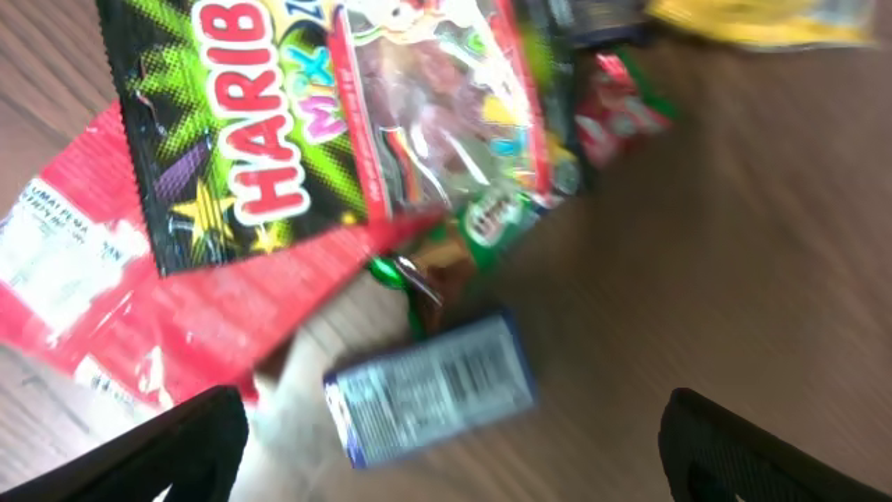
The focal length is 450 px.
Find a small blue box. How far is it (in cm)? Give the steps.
Position in the image: (434, 405)
Edges: (336, 427), (524, 354)
Span in pixels = sqrt((524 - 336)**2 + (427 - 354)**2) = 202 px
True span ~ 7.6 cm
Distance = focal length * true span / span in pixels = 450 * 7.6 / 202 = 16.9 cm
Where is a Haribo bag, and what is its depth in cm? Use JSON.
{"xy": [335, 113], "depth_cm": 15.4}
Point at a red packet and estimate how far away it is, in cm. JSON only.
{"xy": [84, 279], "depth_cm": 13.5}
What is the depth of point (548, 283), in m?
0.199
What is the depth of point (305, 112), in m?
0.152
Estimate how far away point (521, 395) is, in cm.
17.5
